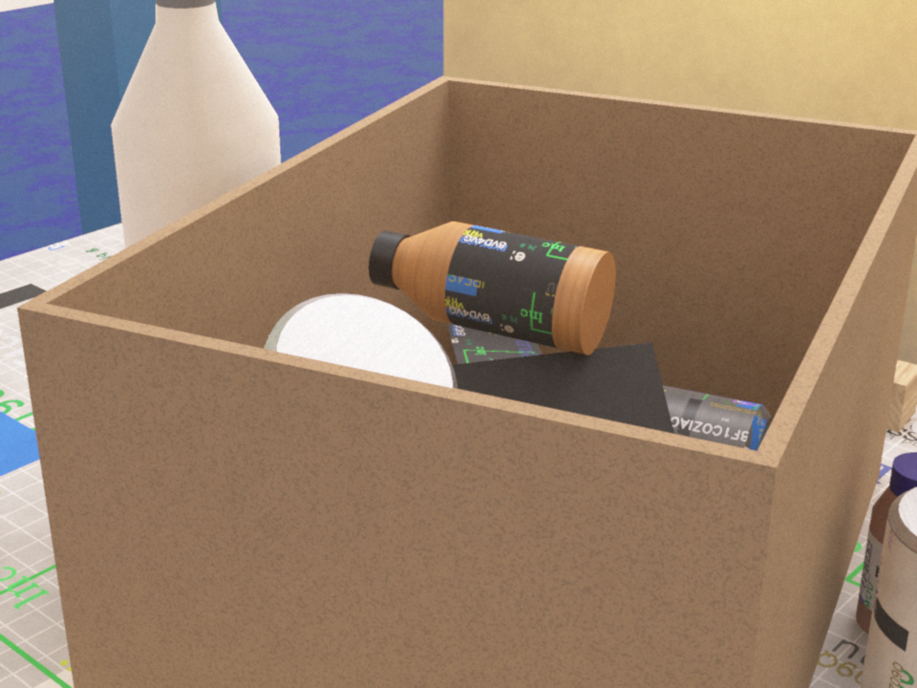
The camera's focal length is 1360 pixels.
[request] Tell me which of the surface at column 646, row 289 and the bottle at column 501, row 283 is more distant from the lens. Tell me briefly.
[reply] The farther one is the surface at column 646, row 289.
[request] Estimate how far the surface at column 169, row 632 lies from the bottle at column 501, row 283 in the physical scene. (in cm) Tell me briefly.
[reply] That's roughly 23.4 cm.
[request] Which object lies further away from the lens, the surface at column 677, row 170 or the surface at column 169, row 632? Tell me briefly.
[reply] That would be the surface at column 677, row 170.
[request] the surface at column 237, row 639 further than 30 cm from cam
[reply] Yes.
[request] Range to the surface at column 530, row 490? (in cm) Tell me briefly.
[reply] Roughly 46.8 cm from the viewpoint.
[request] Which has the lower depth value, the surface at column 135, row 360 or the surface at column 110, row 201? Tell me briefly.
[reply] The surface at column 135, row 360 sits closer.
